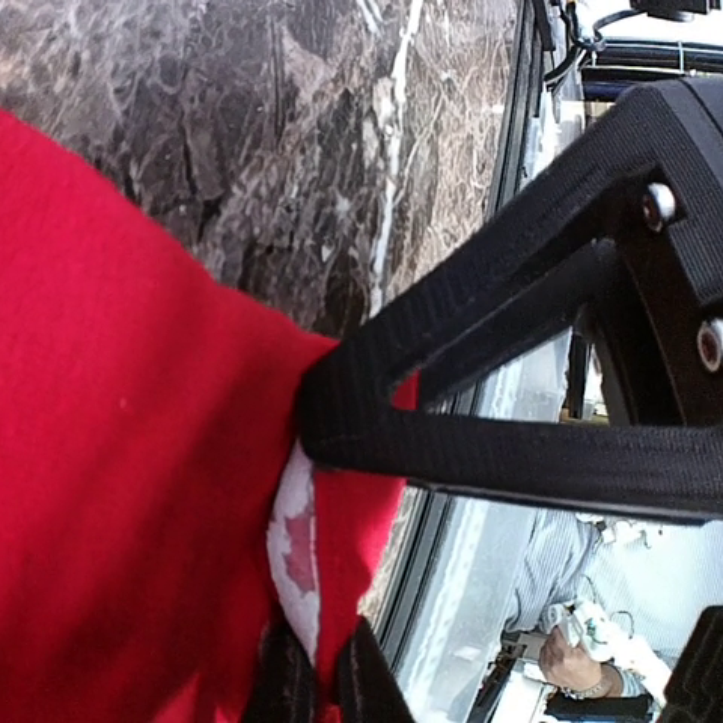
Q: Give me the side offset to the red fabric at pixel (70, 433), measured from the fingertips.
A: 0.028 meters left
